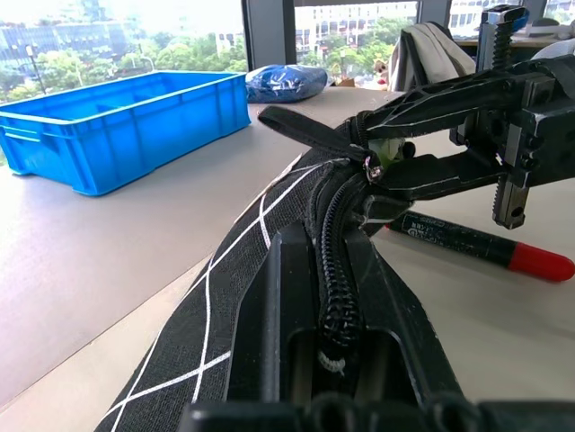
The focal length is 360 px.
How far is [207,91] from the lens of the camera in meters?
0.50

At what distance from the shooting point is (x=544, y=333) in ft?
0.57

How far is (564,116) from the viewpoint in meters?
0.14

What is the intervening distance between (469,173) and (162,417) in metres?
0.16

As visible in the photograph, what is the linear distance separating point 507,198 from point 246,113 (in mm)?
468

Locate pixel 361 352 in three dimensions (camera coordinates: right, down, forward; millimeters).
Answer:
(13, 23, 61)

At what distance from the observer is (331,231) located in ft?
0.26

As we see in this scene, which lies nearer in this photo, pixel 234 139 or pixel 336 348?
pixel 336 348

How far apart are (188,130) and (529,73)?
41.1 centimetres

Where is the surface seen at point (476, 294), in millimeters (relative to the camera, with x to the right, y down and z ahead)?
(108, 42, 201)

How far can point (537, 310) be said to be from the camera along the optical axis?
18.8cm

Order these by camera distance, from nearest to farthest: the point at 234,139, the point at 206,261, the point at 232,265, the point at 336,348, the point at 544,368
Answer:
1. the point at 336,348
2. the point at 232,265
3. the point at 544,368
4. the point at 206,261
5. the point at 234,139

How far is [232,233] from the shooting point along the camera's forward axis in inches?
5.45

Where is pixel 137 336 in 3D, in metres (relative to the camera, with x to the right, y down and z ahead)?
(-0.080, 0.063, 0.192)

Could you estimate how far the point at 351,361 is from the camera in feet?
0.20

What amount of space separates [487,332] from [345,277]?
148mm

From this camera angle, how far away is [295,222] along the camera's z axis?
94 mm

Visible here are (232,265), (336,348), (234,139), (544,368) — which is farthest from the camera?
(234,139)

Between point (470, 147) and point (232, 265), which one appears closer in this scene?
point (232, 265)

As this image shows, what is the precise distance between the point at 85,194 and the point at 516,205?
0.40m

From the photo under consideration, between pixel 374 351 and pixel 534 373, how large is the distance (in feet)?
0.46

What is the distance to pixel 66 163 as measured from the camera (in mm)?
385
